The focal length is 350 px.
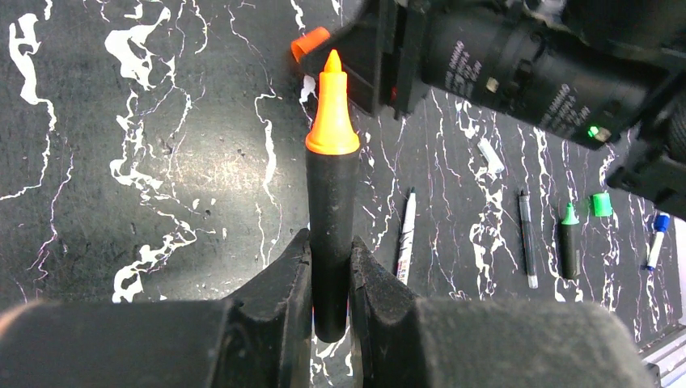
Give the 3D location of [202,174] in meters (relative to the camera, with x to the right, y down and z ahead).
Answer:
(-0.093, -0.016, 0.242)

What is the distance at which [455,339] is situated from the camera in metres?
0.03

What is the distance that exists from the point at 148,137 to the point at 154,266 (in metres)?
0.08

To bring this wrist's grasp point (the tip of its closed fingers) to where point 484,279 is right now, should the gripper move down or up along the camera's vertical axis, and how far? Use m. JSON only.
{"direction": "down", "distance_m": 0.071}

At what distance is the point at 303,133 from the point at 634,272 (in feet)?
1.94

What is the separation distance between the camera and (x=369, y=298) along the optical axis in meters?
0.08

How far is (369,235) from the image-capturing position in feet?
1.01

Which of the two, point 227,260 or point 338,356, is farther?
point 338,356

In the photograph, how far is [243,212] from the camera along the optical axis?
0.837 feet

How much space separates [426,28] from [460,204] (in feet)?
0.73

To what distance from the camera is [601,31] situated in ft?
0.46

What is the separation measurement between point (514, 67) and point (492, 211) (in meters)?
0.24

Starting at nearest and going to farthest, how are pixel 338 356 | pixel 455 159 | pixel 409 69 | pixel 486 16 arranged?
pixel 486 16
pixel 409 69
pixel 338 356
pixel 455 159

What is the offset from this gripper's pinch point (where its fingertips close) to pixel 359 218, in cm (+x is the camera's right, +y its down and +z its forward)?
(2.2, 0.1, 15.4)

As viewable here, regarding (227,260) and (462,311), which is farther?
(227,260)

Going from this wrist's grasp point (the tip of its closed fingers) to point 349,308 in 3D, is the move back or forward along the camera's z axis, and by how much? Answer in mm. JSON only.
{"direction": "back", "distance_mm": 29}

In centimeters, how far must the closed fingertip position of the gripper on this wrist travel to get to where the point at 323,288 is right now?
3.4

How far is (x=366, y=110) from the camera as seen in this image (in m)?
0.25

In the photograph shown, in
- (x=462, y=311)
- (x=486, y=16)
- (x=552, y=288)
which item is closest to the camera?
(x=462, y=311)

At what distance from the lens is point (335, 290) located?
0.389 ft

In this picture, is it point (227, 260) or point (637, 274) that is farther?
point (637, 274)

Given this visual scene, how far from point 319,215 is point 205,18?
0.21 meters

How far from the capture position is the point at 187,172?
9.36 inches

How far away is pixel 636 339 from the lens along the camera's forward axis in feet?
1.77

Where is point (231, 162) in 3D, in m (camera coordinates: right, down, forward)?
(-0.076, -0.025, 0.252)

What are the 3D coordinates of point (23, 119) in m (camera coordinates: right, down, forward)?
(-0.178, -0.045, 0.197)

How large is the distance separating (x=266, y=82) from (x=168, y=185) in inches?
4.14
